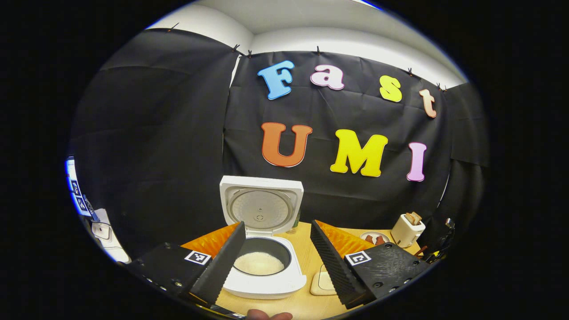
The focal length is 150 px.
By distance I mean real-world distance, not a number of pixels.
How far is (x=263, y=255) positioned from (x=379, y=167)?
0.774 metres

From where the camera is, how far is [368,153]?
2.298 ft

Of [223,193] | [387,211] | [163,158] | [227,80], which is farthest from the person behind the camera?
[227,80]

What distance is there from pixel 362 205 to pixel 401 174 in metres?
0.339

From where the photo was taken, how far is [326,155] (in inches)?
30.69

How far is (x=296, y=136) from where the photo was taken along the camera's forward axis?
808 mm

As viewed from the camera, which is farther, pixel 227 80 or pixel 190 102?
pixel 227 80

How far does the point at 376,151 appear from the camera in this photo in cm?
68.5

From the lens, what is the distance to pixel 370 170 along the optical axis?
709mm

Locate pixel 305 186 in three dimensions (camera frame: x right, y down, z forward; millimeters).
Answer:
(135, 169, 821)

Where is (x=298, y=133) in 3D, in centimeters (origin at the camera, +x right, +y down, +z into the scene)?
(9.4, -18.3, 80.3)

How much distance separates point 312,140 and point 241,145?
0.441 metres

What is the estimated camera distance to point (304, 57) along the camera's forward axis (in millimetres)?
727

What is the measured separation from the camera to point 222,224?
35.60 inches

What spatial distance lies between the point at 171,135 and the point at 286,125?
668mm

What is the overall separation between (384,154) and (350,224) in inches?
20.86

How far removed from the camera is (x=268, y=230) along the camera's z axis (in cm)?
42.5

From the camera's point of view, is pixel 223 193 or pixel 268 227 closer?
pixel 223 193

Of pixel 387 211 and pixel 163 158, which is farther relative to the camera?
pixel 387 211

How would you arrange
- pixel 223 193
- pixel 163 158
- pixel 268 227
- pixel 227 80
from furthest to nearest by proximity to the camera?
pixel 227 80, pixel 163 158, pixel 268 227, pixel 223 193

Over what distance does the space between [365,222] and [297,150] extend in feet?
2.268

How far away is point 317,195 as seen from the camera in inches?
31.80

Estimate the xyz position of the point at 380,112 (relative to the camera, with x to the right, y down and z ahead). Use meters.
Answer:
(0.575, -0.321, 0.642)
